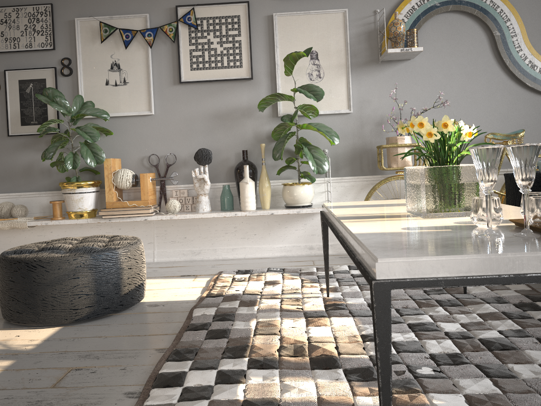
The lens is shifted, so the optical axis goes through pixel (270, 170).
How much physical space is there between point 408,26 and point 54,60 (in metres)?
2.80

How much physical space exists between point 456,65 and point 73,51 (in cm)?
302

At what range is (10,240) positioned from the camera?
12.3 ft

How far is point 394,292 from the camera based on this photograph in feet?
8.01

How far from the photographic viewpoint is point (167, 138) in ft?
12.1

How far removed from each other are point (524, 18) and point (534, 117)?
0.77 metres

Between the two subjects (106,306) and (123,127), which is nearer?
(106,306)

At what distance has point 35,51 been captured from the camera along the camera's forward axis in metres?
3.73

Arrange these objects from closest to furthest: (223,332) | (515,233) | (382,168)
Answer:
(515,233) → (223,332) → (382,168)

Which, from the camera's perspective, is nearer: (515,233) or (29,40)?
(515,233)

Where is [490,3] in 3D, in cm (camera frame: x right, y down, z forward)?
(168, -127, 357)

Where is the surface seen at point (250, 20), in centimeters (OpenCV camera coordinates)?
(-16, -118, 365)

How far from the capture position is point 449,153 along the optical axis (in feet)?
5.32

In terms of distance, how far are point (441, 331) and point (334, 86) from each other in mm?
2191

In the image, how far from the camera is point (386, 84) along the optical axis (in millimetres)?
3640

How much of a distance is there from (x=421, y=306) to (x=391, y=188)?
1.56m

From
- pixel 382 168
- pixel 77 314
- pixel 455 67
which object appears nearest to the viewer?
pixel 77 314

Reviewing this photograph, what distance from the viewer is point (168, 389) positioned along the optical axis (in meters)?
1.48

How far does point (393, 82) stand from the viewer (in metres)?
3.64

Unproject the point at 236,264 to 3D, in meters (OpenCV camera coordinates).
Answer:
(-0.25, 0.69, 3.45)

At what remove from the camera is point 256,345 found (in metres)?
1.79

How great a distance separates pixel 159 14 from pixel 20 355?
8.82 ft

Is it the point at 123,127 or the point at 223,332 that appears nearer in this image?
the point at 223,332
